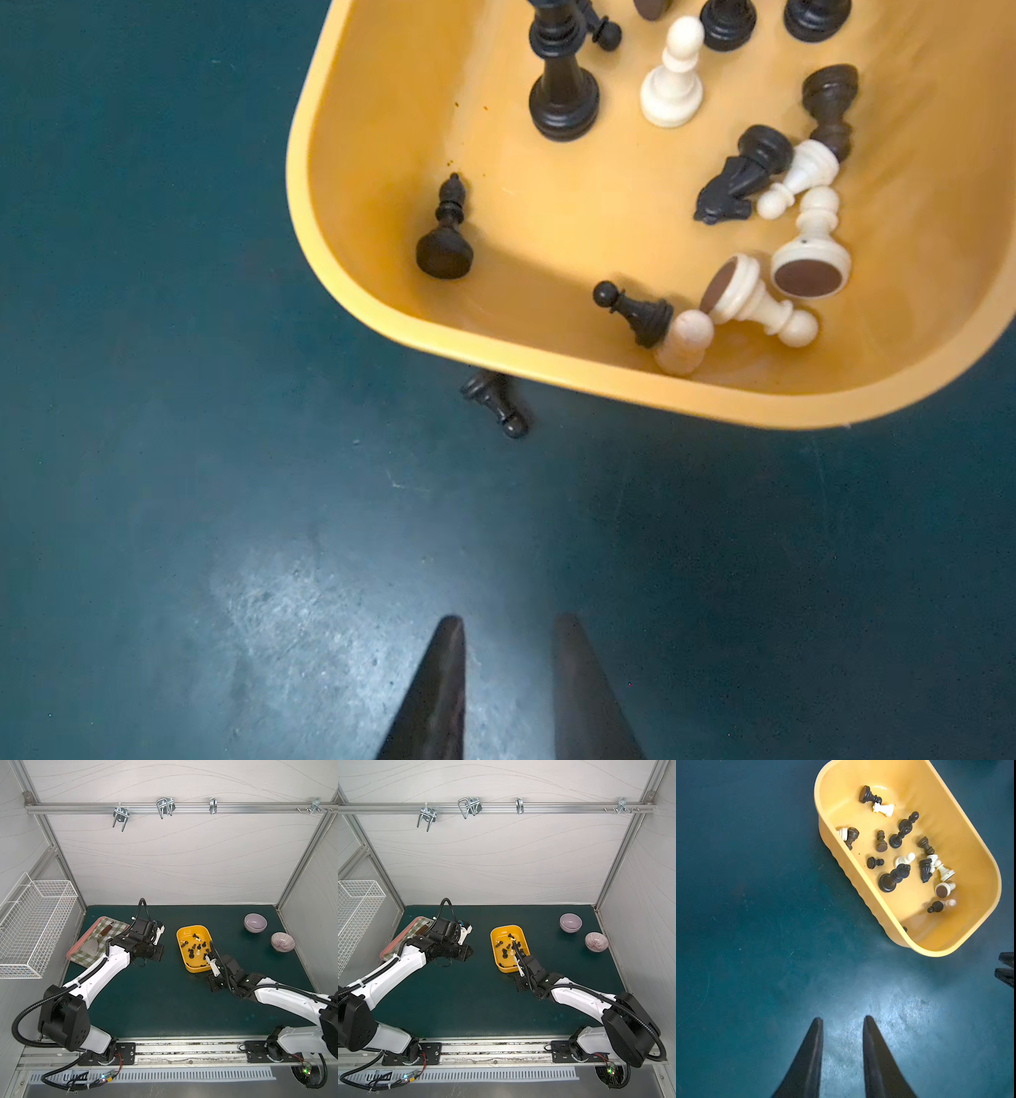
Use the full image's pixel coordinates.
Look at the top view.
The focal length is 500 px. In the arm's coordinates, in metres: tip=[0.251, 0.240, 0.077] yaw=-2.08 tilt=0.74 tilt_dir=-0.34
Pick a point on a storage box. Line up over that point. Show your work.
Storage box: pixel (773, 408)
Where the gripper would land: (522, 593)
Error right in the picture ≈ 0.055 m
Error up in the picture ≈ 0.043 m
Picture right, in the arm's axes = (cos(yaw), sin(yaw)) = (cos(-2.08), sin(-2.08)) = (-0.487, -0.873)
Picture up, in the arm's axes = (-sin(yaw), cos(yaw)) = (0.873, -0.487)
Move = error right · picture right + error up · picture up = 0.055 · (-0.487, -0.873) + 0.043 · (0.873, -0.487) = (0.011, -0.069) m
New position = tip + move = (0.251, 0.240) + (0.011, -0.069) = (0.262, 0.171) m
Length of the move = √(0.011² + (-0.069)²) = 0.070 m
Lined up before the move (within 0.02 m)? 0.070 ≥ 0.02, so no
